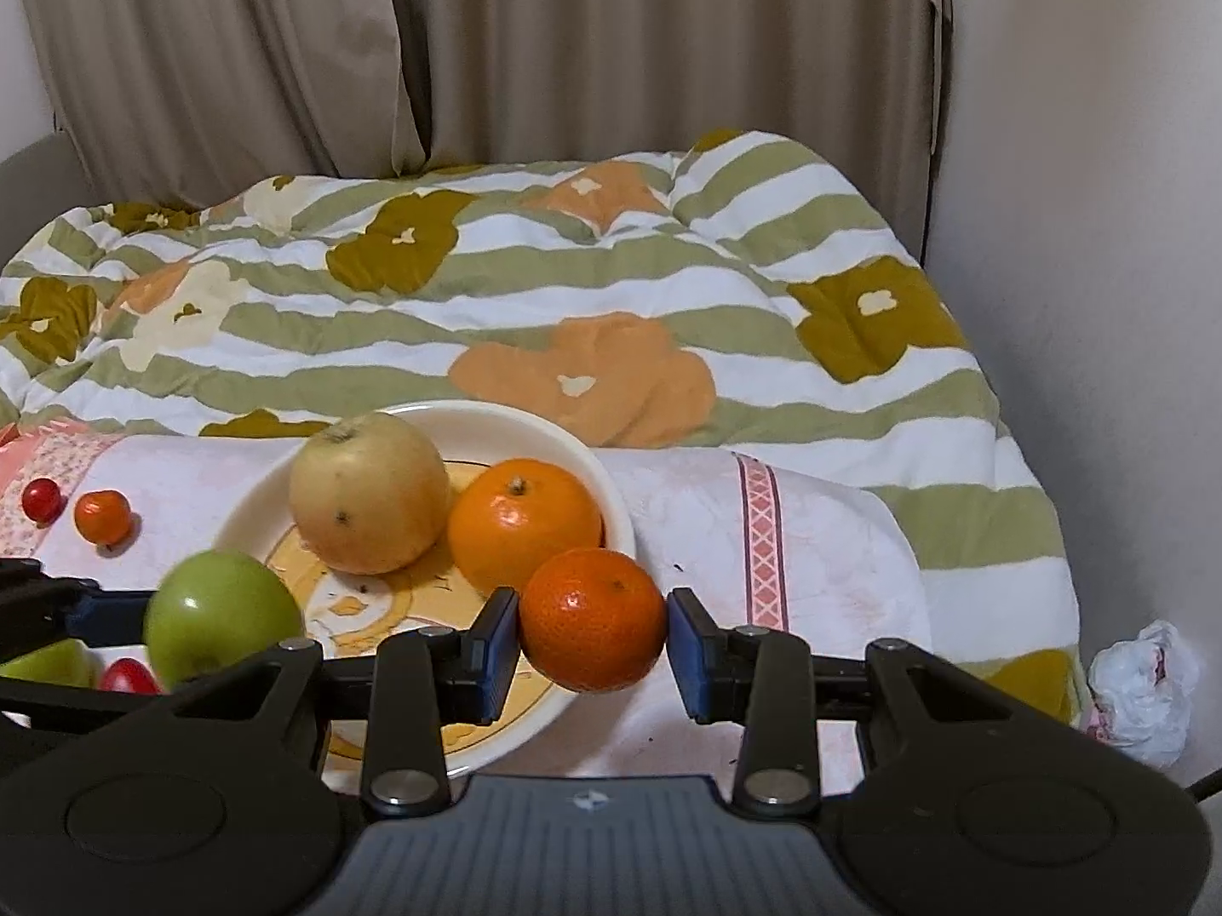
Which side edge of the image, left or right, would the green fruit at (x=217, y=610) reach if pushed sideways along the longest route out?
right

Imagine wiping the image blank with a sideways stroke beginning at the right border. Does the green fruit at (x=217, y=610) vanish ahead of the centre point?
no

